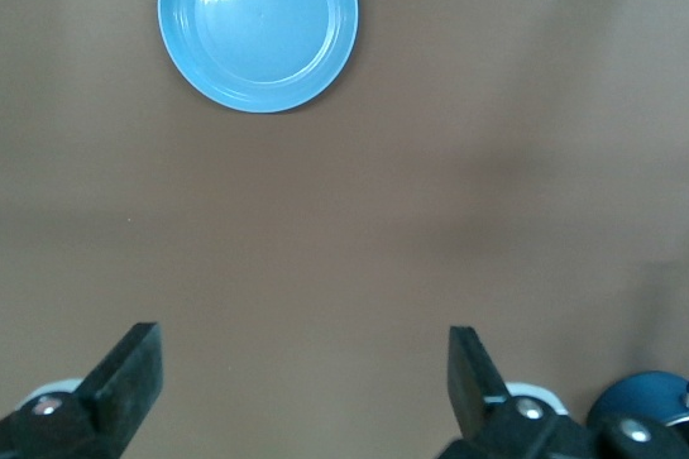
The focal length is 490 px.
The horizontal offset in the image from the tool tip to the blue plate at (258, 0) is 7.2 cm left.
The forward offset of the blue plate at (258, 0) from the gripper's fingertips along the gripper's axis is 36.3 cm.
